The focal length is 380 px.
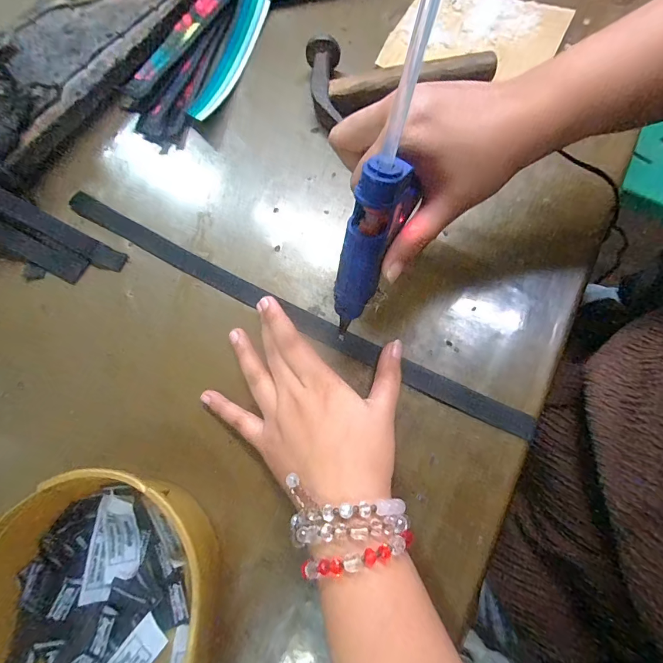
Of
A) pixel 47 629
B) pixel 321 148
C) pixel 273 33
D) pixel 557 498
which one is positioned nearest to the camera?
pixel 47 629

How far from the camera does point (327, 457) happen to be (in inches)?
8.51

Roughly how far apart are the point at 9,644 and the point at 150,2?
0.546 m

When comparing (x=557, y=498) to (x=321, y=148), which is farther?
(x=321, y=148)

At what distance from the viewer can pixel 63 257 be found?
319 millimetres

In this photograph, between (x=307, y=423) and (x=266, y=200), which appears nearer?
(x=307, y=423)

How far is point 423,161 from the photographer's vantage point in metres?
0.201

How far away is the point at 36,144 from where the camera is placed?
336 mm

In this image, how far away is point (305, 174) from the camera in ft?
1.129

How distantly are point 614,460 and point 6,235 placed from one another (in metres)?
0.499

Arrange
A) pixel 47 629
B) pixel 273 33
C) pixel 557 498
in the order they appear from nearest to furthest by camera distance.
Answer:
pixel 47 629 < pixel 557 498 < pixel 273 33

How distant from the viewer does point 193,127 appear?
1.210 feet

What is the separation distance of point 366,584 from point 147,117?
0.421 metres

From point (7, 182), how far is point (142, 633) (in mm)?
357

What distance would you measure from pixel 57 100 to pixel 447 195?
37.3cm

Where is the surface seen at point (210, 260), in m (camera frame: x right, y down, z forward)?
(-0.102, -0.059, 0.316)

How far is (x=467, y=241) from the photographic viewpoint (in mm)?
320

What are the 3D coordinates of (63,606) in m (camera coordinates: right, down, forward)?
(-0.155, 0.159, 0.218)

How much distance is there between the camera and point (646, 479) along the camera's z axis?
0.224m

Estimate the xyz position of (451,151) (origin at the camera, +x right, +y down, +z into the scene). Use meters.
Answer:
(0.064, -0.096, 0.200)

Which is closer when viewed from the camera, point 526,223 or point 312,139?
point 526,223

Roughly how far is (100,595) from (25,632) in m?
0.040

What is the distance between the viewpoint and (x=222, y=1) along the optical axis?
41.3 cm
